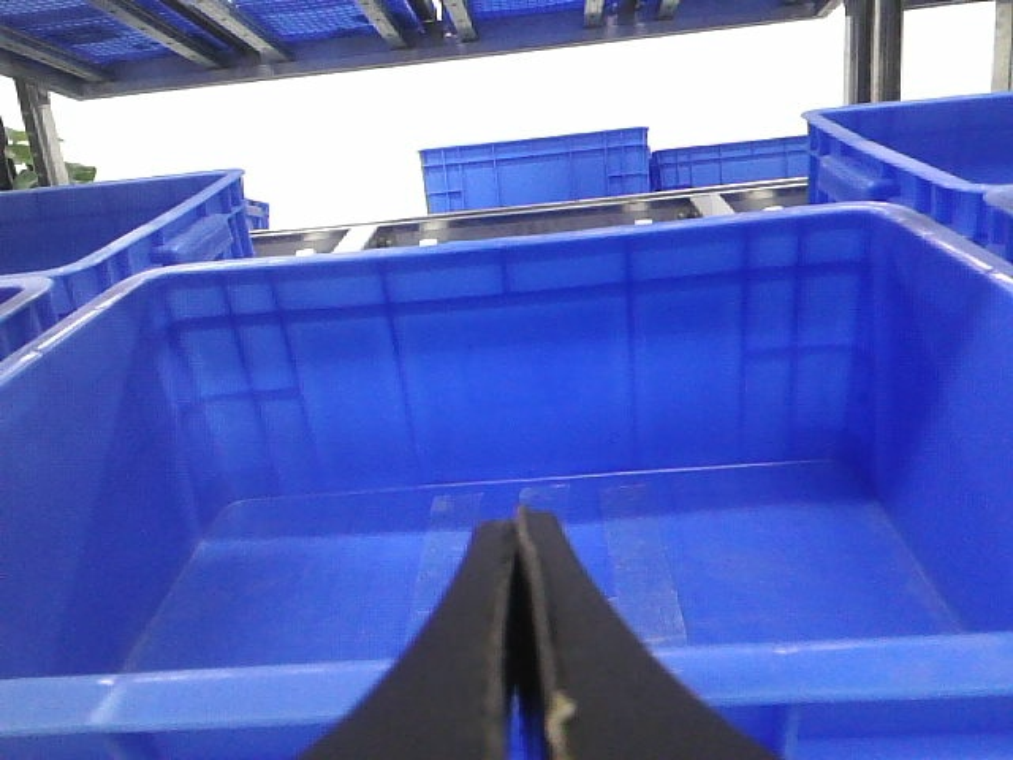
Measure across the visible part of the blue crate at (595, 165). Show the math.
Real size: about 42.8 cm
Edges: (424, 182), (648, 159)
Size in pixels = sqrt((648 - 424)^2 + (182 - 159)^2) = 225 px
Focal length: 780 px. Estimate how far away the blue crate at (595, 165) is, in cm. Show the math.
Distance = focal length * real size / size in pixels = 780 * 42.8 / 225 = 148.4 cm
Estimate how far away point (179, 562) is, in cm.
45.1
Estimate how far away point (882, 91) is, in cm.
191.2
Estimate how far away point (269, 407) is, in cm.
48.3
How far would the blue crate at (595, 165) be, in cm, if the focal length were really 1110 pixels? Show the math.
Distance = focal length * real size / size in pixels = 1110 * 42.8 / 225 = 211.1 cm
